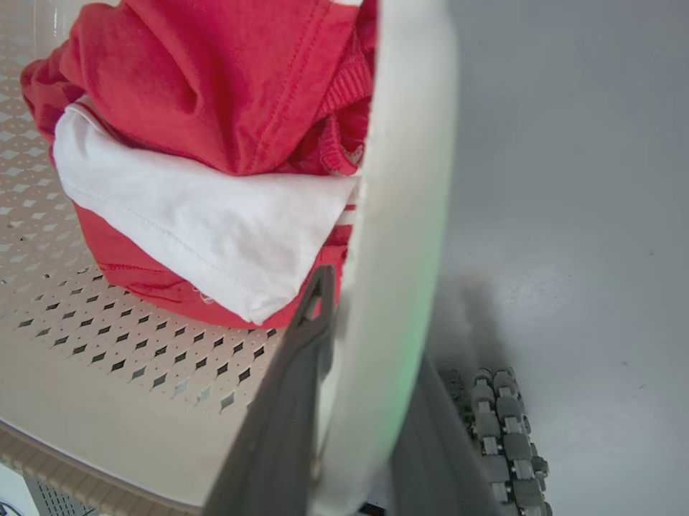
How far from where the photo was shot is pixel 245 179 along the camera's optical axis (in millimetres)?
169

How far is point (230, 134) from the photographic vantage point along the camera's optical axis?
0.162 m

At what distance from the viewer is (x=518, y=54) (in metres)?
0.314

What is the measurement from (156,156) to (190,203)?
2.7 centimetres

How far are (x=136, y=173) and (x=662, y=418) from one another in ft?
1.806

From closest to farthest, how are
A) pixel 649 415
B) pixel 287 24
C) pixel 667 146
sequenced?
pixel 287 24
pixel 667 146
pixel 649 415

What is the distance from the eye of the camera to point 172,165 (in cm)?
16.4

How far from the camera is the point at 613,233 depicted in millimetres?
339

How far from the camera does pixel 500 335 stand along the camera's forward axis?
0.398m

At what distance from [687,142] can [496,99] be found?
0.171 metres

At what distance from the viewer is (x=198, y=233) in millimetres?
168

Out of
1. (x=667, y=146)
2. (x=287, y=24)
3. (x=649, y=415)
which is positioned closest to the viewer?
(x=287, y=24)

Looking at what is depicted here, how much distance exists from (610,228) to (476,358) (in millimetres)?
196

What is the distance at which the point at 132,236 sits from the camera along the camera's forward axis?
0.571ft

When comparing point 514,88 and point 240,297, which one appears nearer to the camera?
point 240,297

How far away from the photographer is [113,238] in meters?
0.190

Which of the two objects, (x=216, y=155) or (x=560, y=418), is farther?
(x=560, y=418)

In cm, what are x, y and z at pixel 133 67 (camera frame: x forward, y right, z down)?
(14.9, -9.2, -8.4)

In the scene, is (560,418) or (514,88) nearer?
(514,88)

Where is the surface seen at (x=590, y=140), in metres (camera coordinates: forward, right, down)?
(0.321, 0.227, -0.109)

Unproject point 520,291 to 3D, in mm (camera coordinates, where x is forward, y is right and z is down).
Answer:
(377, 188, 36)

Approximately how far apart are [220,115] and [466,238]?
0.287m

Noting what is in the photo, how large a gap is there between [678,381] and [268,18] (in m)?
0.506
